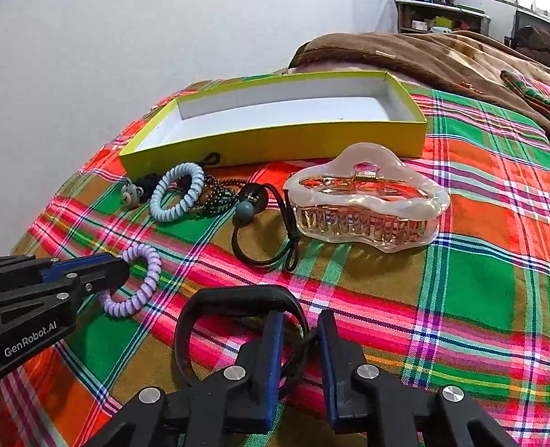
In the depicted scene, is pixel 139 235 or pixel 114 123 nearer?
pixel 139 235

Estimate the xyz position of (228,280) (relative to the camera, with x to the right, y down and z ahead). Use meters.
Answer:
(-0.026, 0.031, 0.153)

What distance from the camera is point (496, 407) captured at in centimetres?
7.1

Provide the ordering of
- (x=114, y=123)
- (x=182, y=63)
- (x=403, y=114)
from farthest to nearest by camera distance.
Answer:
(x=182, y=63)
(x=114, y=123)
(x=403, y=114)

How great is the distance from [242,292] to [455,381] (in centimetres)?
10.6

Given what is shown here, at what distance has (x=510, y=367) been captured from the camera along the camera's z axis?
0.267 ft

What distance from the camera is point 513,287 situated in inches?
4.27

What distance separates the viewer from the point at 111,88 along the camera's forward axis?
0.742 m

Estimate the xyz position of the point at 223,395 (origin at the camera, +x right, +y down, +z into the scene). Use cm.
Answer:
(-1.5, 4.6, 6.4)

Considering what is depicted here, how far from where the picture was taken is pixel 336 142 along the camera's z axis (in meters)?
0.206

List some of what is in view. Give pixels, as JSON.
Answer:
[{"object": "black smooth bangle", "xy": [227, 321]}]

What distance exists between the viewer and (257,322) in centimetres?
13.2

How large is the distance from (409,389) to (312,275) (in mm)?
87

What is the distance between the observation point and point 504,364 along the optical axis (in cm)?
8.4

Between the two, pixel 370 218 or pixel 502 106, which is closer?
pixel 370 218

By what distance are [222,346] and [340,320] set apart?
6.0 cm

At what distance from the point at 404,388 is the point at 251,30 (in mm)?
1313

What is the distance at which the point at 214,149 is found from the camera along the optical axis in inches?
8.75
